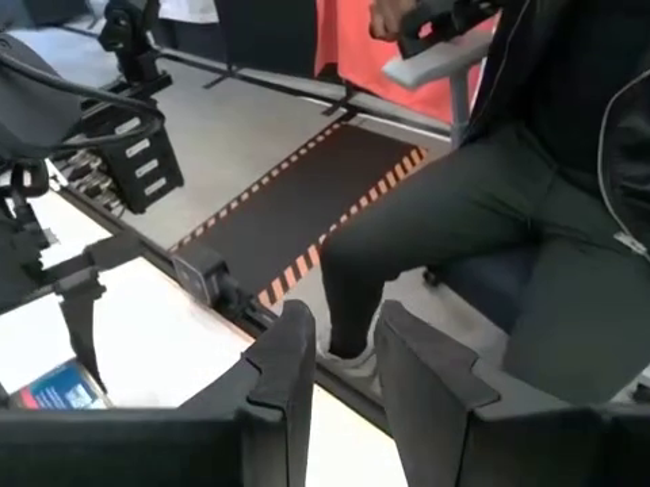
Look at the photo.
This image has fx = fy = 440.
[request] Looking from the camera, how much further away is the spot at pixel (542, 222) than the spot at pixel (248, 321)? Report lengths in centimeters.
[reply] Approximately 21.7 centimeters.
[request] What depth would a depth sensor at the camera report for the spot at pixel (29, 453)? Report lengths in centimeters.
[reply] Approximately 3.5 centimeters.
[request] State how much farther from the camera the spot at pixel (54, 282) is than the spot at pixel (54, 121). Report lengths in centimeters.
[reply] Approximately 4.9 centimeters.
[request] Which is closest to the camera between the spot at pixel (286, 75) and the spot at pixel (228, 184)?
[reply] The spot at pixel (228, 184).
[request] Taking depth into account, what's the distance between the spot at pixel (248, 321) and the spot at pixel (286, 75)? Report lengths in centimeters.
[reply] Approximately 243.3 centimeters.
[request] How far apart, point to point, are the spot at pixel (54, 121) and the spot at pixel (54, 282)? Report lengths in centimeters.
[reply] Approximately 10.3 centimeters.
